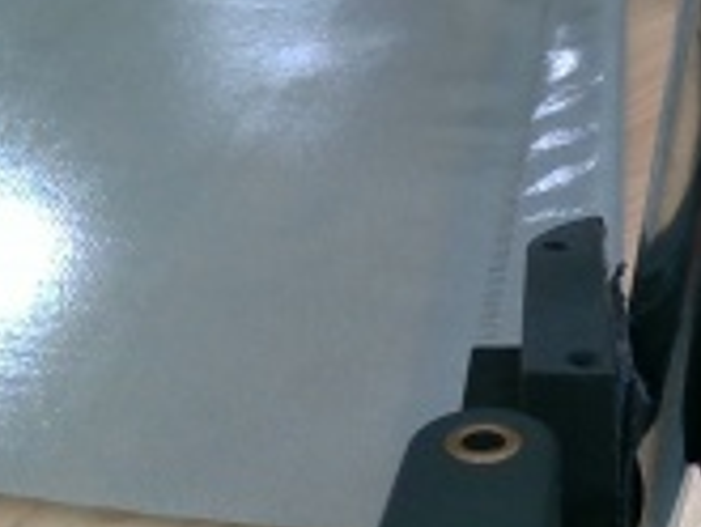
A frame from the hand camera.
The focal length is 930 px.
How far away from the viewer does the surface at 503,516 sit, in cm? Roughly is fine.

The surface at 503,516 sits about 6 cm away.

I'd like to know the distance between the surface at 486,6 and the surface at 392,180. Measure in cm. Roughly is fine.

Approximately 11 cm.

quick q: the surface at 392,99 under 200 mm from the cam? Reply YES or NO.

NO

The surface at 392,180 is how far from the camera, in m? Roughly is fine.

About 0.24 m from the camera.

